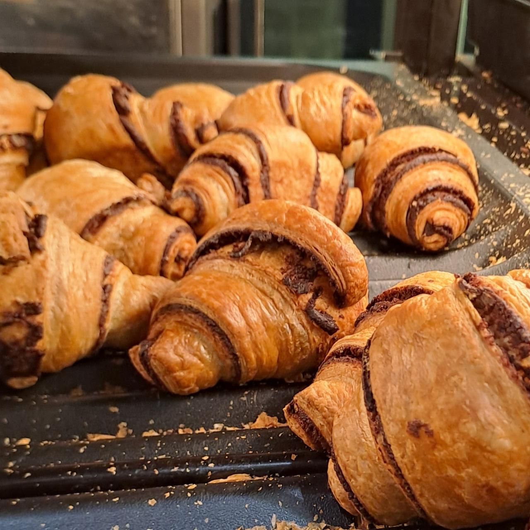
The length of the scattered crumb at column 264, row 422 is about 1.8 cm.
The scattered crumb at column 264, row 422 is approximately 0.7 cm in width.
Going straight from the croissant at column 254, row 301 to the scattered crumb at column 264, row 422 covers 5.3 cm.
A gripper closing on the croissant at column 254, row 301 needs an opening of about 7.3 cm.
